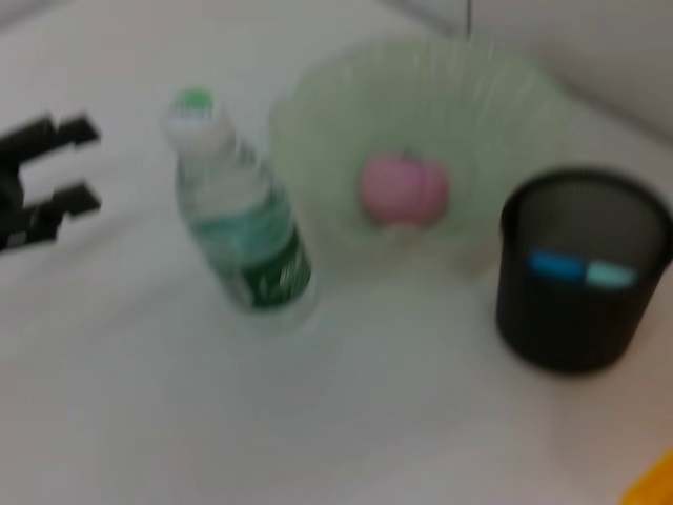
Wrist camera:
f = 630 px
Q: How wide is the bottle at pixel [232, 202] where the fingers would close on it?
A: 5.4 cm
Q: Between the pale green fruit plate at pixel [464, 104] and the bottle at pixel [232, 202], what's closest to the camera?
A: The bottle
